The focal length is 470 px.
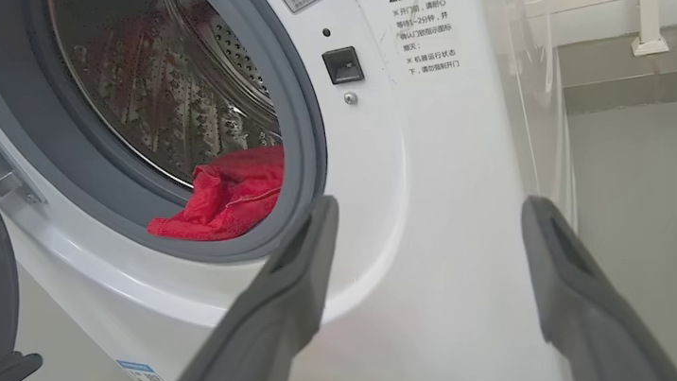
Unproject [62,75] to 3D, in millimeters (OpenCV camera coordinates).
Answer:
(-273, -116, 492)

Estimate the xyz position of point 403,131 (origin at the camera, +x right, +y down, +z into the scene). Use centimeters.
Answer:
(3.8, -3.4, 27.1)

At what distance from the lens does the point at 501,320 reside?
13.35 inches

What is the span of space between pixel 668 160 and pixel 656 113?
0.155 metres

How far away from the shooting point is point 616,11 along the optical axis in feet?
2.885

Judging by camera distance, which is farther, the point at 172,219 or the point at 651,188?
the point at 651,188

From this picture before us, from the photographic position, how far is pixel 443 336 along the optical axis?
378mm

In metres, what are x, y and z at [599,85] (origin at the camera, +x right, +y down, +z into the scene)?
(0.530, -0.209, 0.859)

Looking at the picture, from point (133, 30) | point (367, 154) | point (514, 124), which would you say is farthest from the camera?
point (133, 30)

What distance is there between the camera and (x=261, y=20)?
0.282 m

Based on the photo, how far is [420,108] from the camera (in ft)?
0.832

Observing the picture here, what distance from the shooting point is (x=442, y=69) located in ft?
0.767

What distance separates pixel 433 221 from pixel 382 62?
4.46 inches

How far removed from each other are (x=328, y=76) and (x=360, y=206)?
10.5 cm

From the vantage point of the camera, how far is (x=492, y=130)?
0.801 feet

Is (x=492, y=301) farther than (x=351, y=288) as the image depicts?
No

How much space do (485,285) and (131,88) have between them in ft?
1.728

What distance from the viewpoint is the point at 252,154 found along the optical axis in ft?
1.914

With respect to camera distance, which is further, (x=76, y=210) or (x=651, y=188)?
(x=651, y=188)

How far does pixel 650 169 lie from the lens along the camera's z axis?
0.710 metres

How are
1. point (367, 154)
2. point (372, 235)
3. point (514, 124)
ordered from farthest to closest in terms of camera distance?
point (372, 235) > point (367, 154) > point (514, 124)

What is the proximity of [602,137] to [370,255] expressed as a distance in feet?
2.230

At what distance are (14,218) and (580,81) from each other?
0.933m
